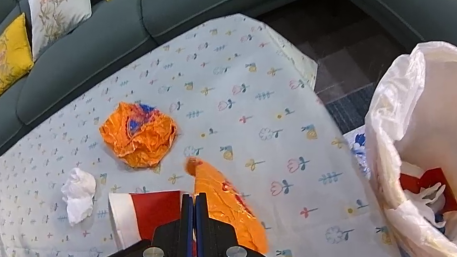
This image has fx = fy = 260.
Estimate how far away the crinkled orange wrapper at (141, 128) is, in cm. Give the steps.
Actual span: about 8.6 cm
Edges: (119, 157), (156, 110)
Span in pixels = sqrt((156 - 119)^2 + (157 - 110)^2) = 60 px
Depth = focal length * actual span / span in pixels = 260 * 8.6 / 60 = 37.3 cm
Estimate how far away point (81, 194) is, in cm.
35.2
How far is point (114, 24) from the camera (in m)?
0.842
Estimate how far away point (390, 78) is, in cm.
20.1
